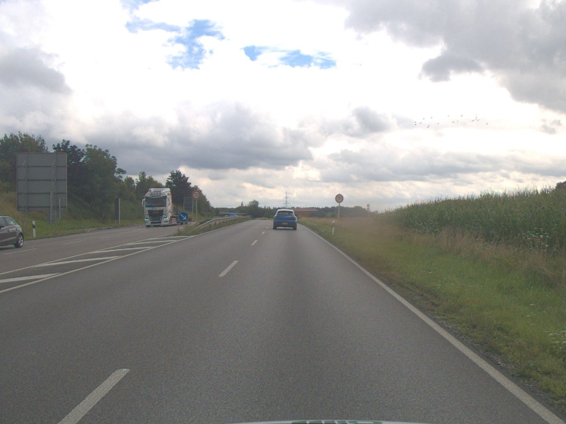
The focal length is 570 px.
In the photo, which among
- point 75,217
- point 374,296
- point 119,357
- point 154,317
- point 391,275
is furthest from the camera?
point 75,217

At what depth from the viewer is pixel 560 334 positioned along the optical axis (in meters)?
6.76

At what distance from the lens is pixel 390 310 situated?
8.98 metres

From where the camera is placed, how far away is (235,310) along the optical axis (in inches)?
350

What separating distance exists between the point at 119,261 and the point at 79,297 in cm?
694

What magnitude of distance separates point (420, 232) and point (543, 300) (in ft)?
49.9

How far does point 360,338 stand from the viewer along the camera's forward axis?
22.9 feet

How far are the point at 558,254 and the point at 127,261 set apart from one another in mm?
11660

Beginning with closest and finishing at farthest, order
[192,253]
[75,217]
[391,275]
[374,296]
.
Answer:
1. [374,296]
2. [391,275]
3. [192,253]
4. [75,217]

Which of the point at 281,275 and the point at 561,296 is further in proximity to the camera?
the point at 281,275

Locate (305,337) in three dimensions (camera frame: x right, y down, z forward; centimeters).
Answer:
(28, 147, 699)

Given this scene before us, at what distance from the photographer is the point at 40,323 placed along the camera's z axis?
7964 mm

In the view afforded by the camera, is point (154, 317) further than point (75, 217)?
No

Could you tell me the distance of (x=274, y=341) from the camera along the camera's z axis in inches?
268

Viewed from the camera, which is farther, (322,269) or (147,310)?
(322,269)

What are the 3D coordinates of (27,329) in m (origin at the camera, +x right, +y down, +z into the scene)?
(-3.28, 1.44, 7.49)

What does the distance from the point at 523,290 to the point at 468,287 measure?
1201 millimetres

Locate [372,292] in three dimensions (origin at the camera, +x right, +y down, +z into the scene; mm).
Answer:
(1739, 1485, 11044)

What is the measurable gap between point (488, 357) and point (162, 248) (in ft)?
58.8

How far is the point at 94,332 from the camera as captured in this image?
7.23m

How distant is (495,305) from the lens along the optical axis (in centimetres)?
913

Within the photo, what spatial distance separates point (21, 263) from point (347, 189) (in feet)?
89.1

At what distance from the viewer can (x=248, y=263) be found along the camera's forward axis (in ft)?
54.3
